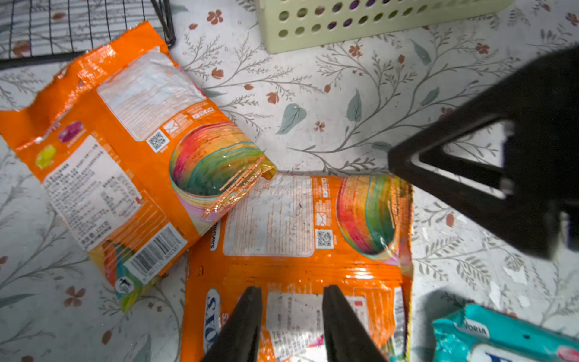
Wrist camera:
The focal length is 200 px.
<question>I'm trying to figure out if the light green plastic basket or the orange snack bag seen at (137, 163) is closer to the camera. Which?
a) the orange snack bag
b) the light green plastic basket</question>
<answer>a</answer>
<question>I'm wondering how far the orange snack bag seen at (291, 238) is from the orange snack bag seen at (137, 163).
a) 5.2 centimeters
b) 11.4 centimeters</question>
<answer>b</answer>
